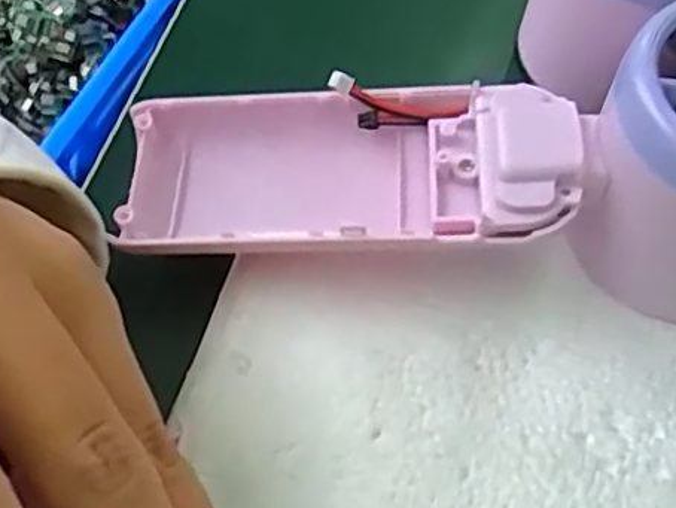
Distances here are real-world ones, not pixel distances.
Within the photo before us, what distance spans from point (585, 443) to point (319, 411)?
0.194 ft

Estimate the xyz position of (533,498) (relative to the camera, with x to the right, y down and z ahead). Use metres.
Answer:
(0.041, 0.051, 0.180)

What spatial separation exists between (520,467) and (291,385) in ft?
0.173

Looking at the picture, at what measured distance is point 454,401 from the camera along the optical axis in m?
0.191

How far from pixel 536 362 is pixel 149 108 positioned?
0.113 meters

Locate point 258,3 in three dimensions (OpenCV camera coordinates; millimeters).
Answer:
(-32, -100, 338)

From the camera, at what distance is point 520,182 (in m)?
0.182

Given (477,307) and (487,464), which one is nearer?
(487,464)

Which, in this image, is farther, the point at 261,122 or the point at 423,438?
the point at 261,122

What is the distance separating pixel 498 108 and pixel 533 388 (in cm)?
6.5

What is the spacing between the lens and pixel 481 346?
198 millimetres

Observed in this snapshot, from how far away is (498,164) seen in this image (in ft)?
0.606

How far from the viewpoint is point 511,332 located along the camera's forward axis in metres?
0.201

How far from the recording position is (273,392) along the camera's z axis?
0.189 meters

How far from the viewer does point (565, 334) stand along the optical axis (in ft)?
0.662

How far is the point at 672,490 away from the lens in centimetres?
18.3

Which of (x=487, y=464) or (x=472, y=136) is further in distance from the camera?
(x=472, y=136)

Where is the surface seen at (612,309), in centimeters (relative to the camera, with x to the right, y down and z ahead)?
(6.6, 1.3, 20.4)

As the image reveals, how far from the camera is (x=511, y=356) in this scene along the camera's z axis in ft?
0.650

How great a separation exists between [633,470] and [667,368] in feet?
0.089

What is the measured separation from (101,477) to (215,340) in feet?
0.236
